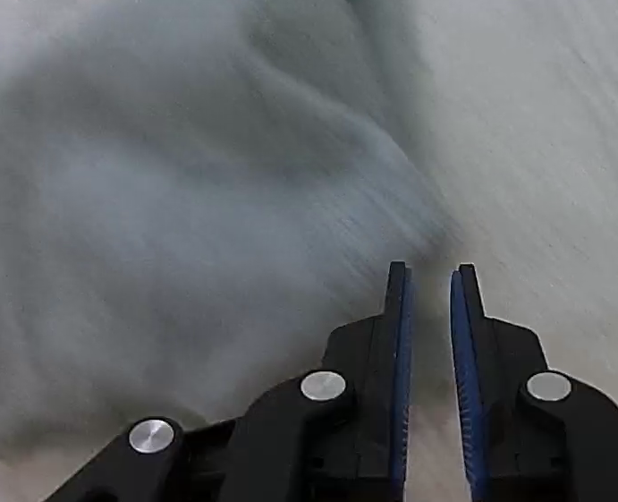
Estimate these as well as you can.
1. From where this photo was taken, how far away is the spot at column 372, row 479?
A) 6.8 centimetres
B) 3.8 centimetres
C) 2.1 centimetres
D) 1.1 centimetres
A
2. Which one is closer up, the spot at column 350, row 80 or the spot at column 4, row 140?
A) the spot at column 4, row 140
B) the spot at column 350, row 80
B
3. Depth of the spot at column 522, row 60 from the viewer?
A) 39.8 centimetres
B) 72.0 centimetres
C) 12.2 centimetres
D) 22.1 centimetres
D
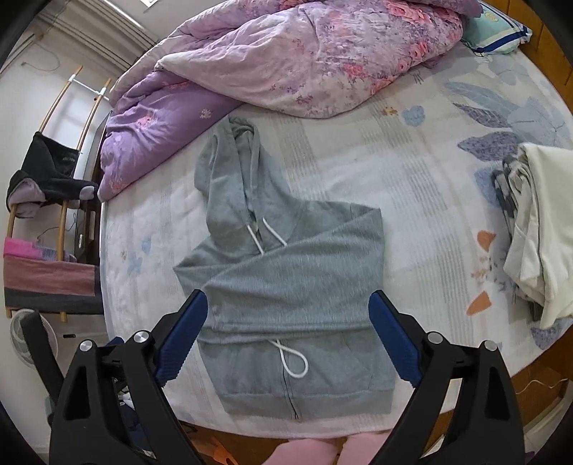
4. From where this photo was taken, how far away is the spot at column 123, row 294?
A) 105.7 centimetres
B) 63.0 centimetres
B
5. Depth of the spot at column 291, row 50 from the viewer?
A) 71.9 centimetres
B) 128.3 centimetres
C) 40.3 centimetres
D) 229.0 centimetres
C
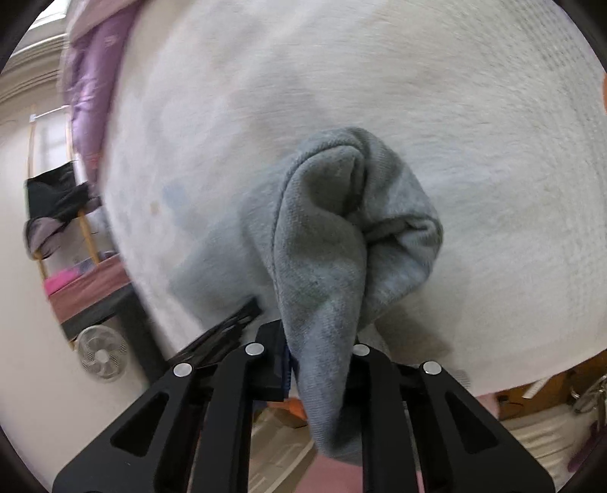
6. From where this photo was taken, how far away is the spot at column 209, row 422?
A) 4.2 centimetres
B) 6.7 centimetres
A
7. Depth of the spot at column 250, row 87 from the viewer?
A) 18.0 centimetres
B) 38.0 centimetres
A
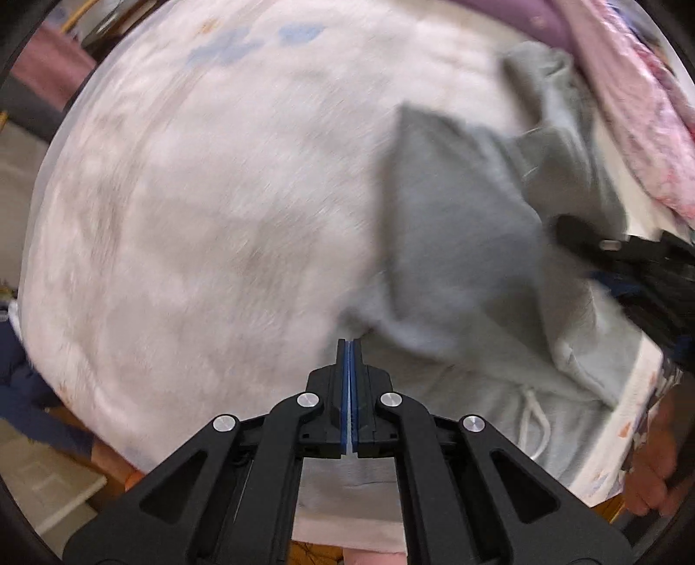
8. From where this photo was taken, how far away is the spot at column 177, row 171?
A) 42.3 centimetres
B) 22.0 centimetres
B
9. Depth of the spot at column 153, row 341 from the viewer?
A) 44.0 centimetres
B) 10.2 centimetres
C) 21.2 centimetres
C
